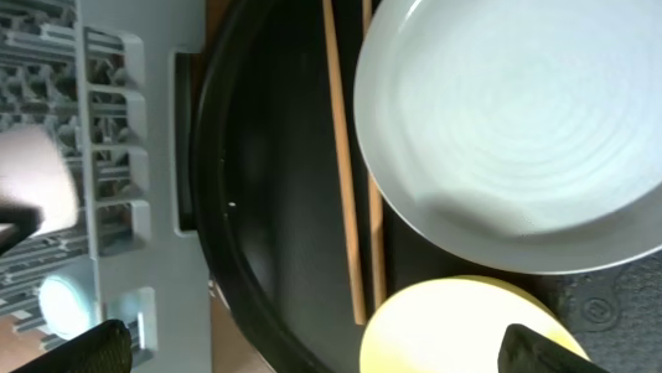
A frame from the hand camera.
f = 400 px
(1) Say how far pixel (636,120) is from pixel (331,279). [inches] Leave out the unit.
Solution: 8.0
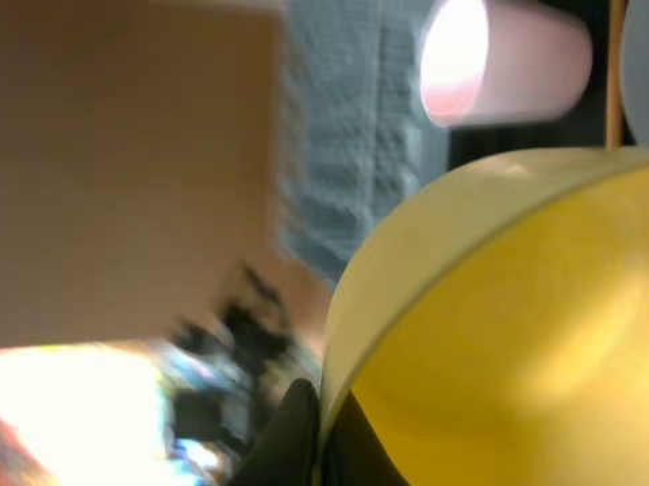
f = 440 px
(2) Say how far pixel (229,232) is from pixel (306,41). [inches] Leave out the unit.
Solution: 16.5
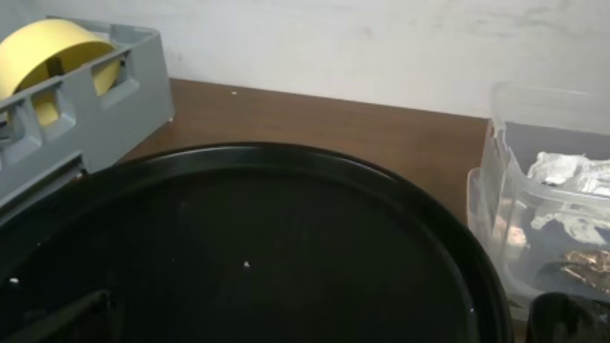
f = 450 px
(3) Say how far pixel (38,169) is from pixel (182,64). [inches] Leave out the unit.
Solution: 12.5
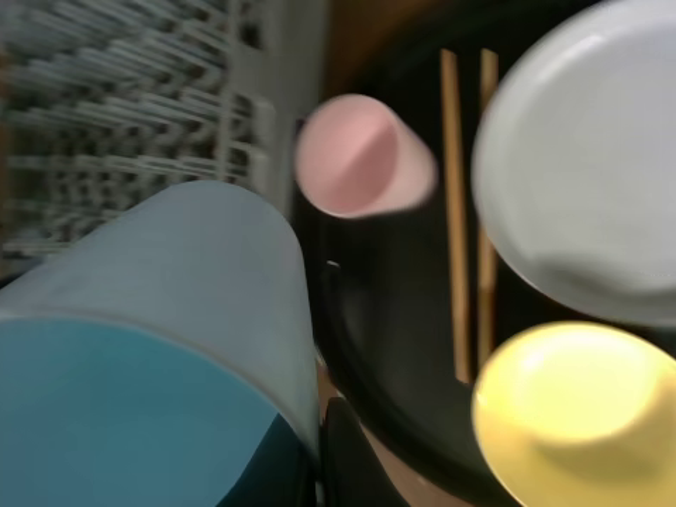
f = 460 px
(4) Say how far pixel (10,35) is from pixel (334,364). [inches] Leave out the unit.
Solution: 24.8
